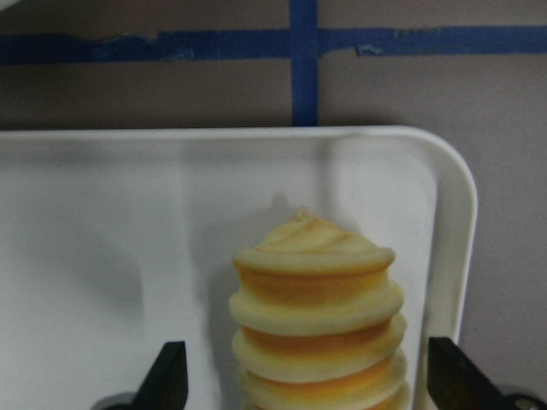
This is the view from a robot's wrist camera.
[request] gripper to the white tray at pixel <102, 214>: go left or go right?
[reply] left
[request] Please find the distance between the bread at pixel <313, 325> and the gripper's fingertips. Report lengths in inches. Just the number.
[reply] 1.5
